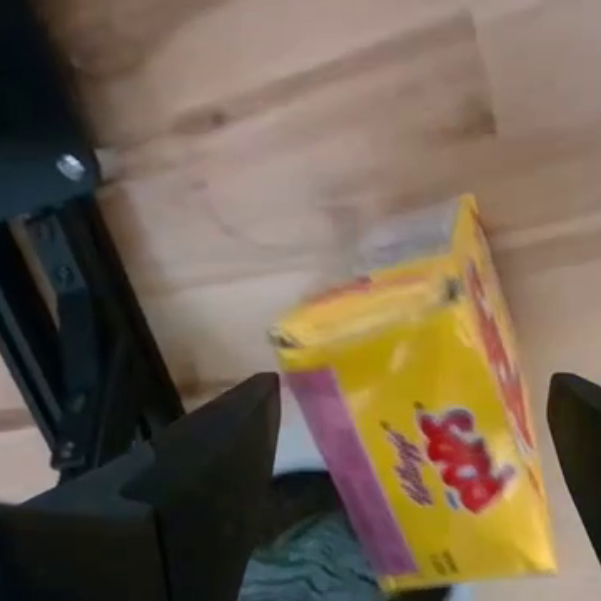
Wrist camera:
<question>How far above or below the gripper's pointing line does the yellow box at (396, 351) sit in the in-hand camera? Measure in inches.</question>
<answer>Up: 0.4 inches.</answer>
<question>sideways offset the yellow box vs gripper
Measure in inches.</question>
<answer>Left: 0.2 inches.</answer>
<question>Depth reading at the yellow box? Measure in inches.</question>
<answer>4.2 inches.</answer>
